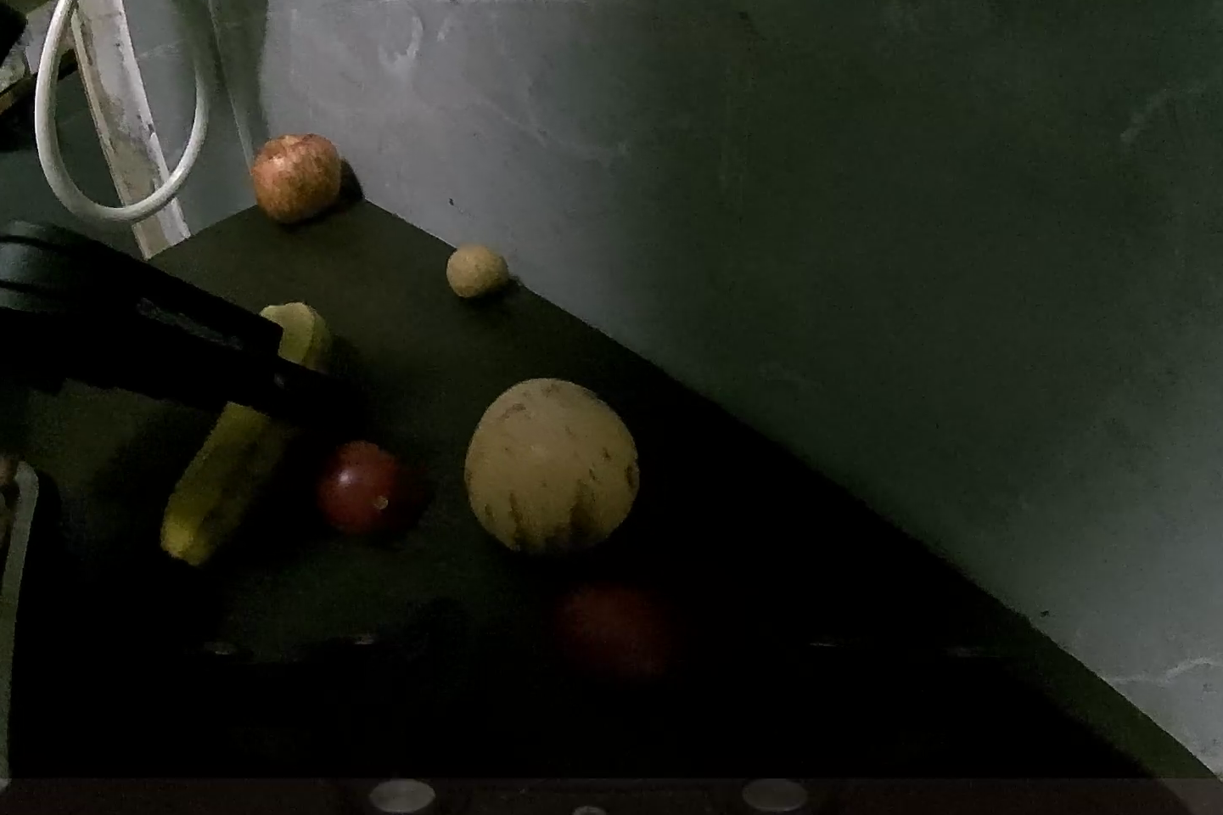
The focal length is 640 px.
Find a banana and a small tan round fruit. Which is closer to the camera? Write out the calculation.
Banana: at (226, 469), depth ≈ 18.2 cm
Small tan round fruit: at (479, 269), depth ≈ 28.1 cm
Compare the depths: 18.2 < 28.1
Answer: banana
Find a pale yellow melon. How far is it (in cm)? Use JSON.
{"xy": [552, 464], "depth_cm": 17.0}
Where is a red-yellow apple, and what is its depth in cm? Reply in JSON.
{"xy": [294, 177], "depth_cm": 34.0}
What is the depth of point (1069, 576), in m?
0.160
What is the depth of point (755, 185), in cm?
18.0
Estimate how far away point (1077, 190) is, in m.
0.107
